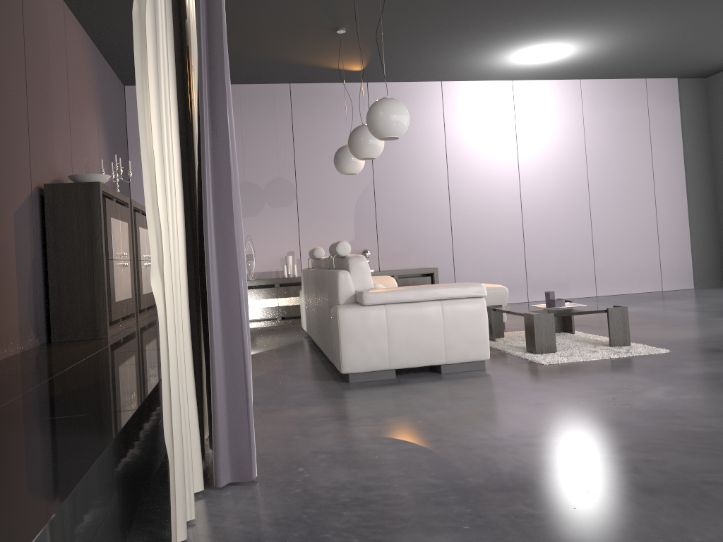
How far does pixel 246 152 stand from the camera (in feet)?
25.6

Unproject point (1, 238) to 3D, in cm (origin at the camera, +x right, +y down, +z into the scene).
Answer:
(-205, -1, 356)

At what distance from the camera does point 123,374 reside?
2694mm

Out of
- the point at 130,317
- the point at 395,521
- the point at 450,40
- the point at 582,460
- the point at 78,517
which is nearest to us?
the point at 78,517

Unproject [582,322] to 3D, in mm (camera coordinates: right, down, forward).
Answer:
(2062, 771, 5825)

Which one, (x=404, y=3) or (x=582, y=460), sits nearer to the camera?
(x=582, y=460)

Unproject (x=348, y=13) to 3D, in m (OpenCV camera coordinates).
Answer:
(-0.12, -2.10, 5.77)

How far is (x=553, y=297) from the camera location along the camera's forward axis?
4.61m

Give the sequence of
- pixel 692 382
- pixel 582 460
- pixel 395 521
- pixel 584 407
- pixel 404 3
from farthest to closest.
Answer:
1. pixel 404 3
2. pixel 692 382
3. pixel 584 407
4. pixel 582 460
5. pixel 395 521

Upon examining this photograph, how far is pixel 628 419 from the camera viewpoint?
2.57 meters

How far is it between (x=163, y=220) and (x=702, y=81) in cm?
936

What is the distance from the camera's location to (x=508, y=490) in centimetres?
191

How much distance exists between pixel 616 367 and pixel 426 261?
4.55m

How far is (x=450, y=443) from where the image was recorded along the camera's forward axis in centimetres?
241

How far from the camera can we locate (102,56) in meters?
6.49

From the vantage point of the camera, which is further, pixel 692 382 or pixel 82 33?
pixel 82 33

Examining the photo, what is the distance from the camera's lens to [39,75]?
4.40 m

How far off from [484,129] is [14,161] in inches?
235

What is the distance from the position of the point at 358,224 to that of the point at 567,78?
11.6 feet

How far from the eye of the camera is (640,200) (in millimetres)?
8713

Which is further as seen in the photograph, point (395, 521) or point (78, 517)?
point (395, 521)

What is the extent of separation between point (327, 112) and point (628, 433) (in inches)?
246

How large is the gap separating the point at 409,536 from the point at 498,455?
2.30ft
